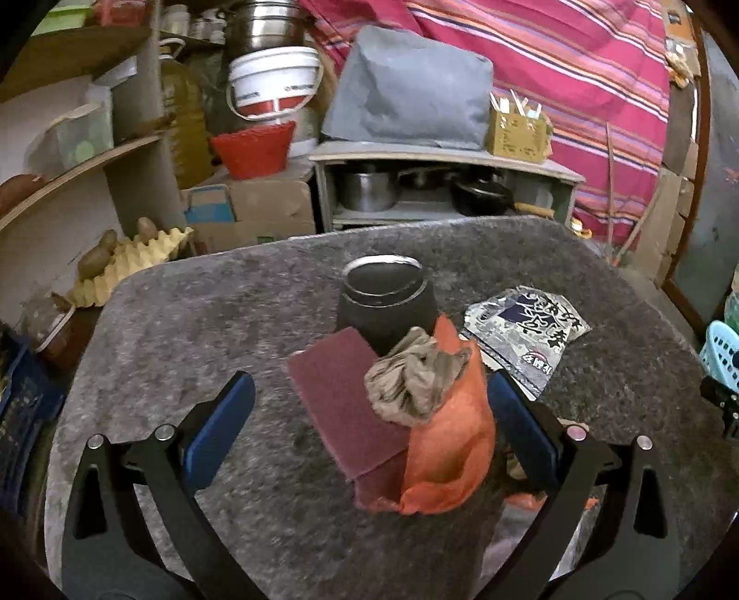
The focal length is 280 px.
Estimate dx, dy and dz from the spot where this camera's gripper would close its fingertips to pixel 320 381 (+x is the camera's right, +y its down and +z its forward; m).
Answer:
(-0.029, 0.017, 0.032)

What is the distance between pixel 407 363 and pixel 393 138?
773 millimetres

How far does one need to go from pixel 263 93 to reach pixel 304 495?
3.028 ft

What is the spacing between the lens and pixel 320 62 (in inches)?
27.34

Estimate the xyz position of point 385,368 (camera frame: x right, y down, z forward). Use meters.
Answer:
(0.008, 0.037, 0.141)

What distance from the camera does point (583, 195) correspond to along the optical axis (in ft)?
3.313

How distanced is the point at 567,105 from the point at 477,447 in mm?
1327

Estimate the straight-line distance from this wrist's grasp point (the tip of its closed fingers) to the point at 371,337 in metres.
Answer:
0.056

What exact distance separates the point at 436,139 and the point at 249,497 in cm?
83.3

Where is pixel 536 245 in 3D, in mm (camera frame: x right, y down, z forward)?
(239, -70, 353)

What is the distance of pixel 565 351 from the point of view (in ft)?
0.689

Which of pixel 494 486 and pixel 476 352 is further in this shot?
pixel 476 352

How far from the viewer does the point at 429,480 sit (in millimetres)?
122

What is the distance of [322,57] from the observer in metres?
0.738

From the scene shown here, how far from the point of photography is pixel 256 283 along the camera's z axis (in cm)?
29.4

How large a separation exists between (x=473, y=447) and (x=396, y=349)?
7.0 centimetres

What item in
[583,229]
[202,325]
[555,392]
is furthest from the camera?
[583,229]

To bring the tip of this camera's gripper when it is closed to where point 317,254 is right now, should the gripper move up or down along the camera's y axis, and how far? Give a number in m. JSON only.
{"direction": "up", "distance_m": 0.082}

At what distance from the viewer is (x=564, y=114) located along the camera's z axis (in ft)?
2.631

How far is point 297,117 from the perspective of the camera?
2.416 ft

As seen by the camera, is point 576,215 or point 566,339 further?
point 576,215

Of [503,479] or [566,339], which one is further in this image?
[566,339]

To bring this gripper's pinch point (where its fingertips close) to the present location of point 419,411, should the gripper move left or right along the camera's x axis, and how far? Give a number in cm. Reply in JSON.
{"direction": "right", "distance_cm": 2.4}

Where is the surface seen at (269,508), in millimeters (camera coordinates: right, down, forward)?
(-60, 129, 128)

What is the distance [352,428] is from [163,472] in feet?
0.369

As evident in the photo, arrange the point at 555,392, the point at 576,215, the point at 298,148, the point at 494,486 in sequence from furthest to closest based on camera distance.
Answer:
the point at 576,215 > the point at 298,148 > the point at 555,392 > the point at 494,486

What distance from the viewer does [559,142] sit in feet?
2.905
